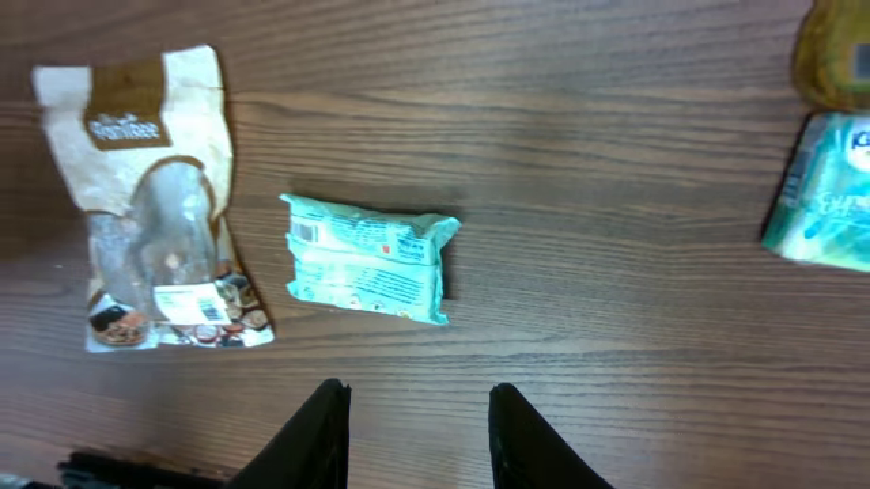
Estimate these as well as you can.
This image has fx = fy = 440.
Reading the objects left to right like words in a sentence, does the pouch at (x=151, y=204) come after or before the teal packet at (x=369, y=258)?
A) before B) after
A
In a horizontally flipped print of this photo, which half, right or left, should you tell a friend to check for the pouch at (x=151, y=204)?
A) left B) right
B
